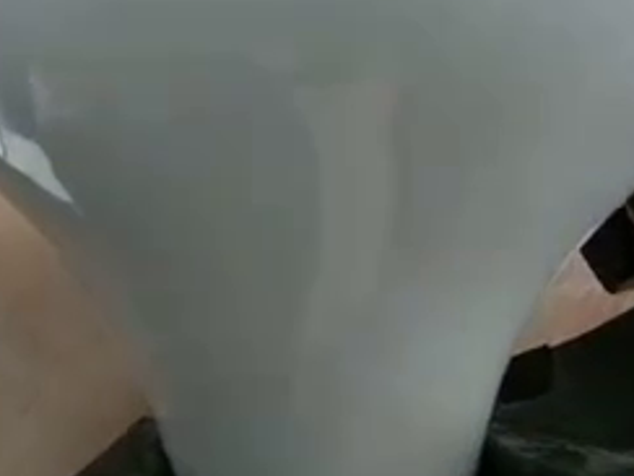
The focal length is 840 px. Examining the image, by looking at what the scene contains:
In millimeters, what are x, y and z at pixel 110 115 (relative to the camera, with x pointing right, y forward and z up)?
(-16, 65, 9)

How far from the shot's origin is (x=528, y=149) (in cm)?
7.1

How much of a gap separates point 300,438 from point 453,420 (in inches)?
0.62

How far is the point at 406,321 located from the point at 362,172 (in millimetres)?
15

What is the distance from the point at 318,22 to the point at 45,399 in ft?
0.28

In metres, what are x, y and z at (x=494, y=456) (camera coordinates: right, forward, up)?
(0.019, 0.090, -0.023)

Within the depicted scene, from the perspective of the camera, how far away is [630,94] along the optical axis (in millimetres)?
71

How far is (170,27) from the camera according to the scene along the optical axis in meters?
0.06

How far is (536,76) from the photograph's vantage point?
6.7 centimetres

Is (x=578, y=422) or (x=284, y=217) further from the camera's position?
(x=578, y=422)

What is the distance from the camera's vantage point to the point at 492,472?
0.293 feet

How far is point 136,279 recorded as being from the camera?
7.6 centimetres

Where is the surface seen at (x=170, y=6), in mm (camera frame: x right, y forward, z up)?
(-11, 61, 16)

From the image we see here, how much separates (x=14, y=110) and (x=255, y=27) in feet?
0.07

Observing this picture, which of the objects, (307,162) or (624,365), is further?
(624,365)

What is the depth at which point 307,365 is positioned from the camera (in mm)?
77

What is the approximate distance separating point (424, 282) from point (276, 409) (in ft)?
0.06

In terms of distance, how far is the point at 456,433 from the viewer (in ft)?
0.28

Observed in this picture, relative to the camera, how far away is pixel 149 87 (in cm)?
6.4
